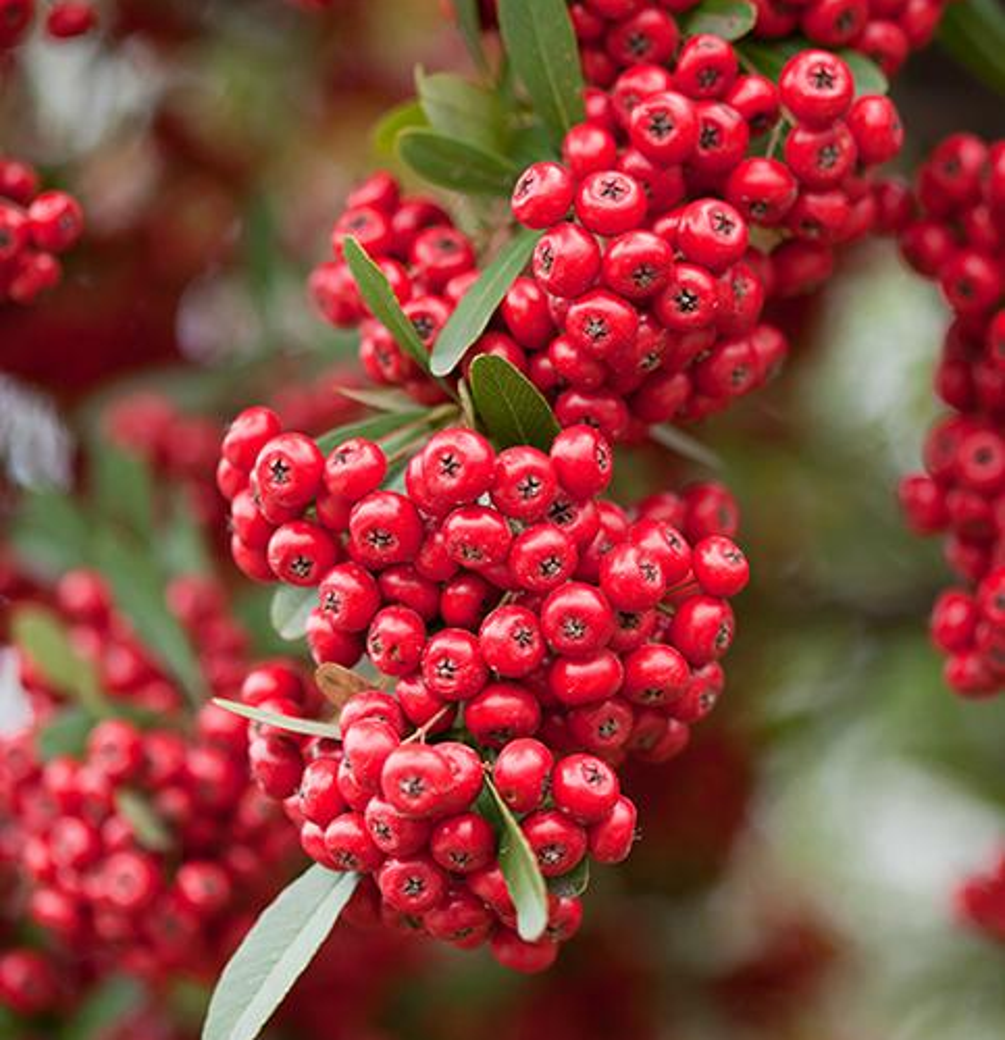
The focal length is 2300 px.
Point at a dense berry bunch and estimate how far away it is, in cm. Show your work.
Pixel: (483, 656)
Edges: (458, 939), (508, 448)
Apparent size = √((508 - 458)² + (939 - 448)²) = 494 px
Physical size ≈ 4.8 cm
Depth = focal length · physical size / apparent size = 2300 · 4.8 / 494 = 22.3 cm
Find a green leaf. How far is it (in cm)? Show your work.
Pixel: (148, 610)
Edges: (102, 531), (202, 699)
Apparent size = √((202 - 102)² + (699 - 531)²) = 196 px
Physical size ≈ 2.7 cm
Depth = focal length · physical size / apparent size = 2300 · 2.7 / 196 = 31.7 cm
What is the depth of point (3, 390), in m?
0.38
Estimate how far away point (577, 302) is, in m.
0.23
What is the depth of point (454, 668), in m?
0.22
